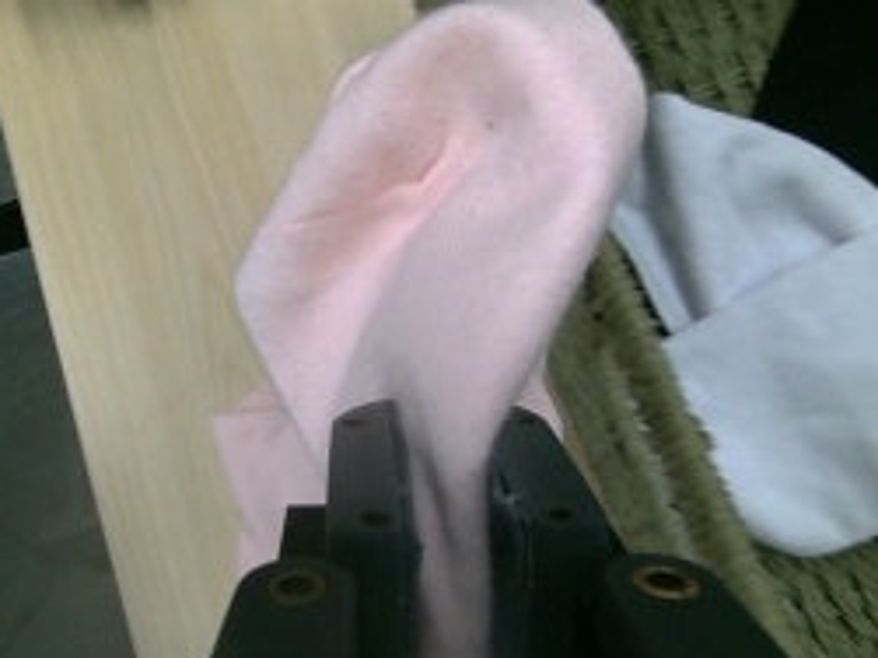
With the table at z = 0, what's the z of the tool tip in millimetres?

~164 millimeters

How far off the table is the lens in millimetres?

~276 millimeters

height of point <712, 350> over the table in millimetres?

~29 millimeters

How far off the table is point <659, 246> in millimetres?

~25 millimeters

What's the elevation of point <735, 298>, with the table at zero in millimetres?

~30 millimeters

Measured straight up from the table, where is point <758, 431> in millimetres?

~22 millimeters

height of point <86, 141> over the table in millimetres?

~0 millimeters

